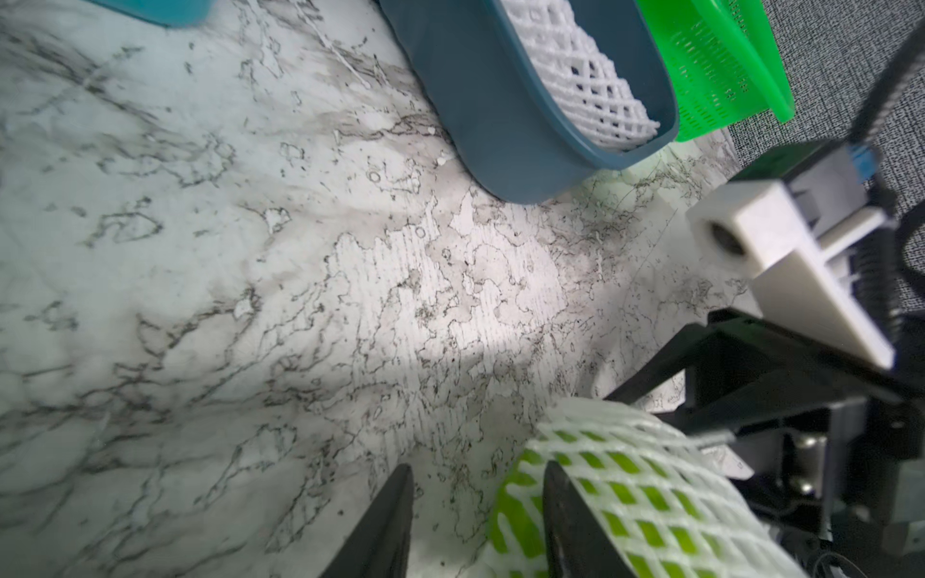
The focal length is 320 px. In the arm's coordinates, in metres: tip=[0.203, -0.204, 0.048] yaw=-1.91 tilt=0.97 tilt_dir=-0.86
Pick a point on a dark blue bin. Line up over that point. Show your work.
Dark blue bin: pixel (528, 155)
Spot straight below the gripper: (414, 462)
Offset right in the image ≈ 0.028 m
Offset up in the image ≈ 0.119 m
Image right, in the arm's axes = (cos(yaw), sin(yaw)) = (cos(-1.91), sin(-1.91)) = (-0.333, -0.943)
Image up, in the arm's axes = (-sin(yaw), cos(yaw)) = (0.943, -0.333)
Move = offset right × image right + offset up × image up = 0.028 × (-0.333, -0.943) + 0.119 × (0.943, -0.333) = (0.103, -0.066) m
Goal = tip + move = (0.203, -0.204) + (0.103, -0.066) = (0.306, -0.270) m
Length of the move = √(0.103² + (-0.066)²) = 0.122 m
Lined up before moving (within 0.02 m)? 0.122 ≥ 0.02, so no
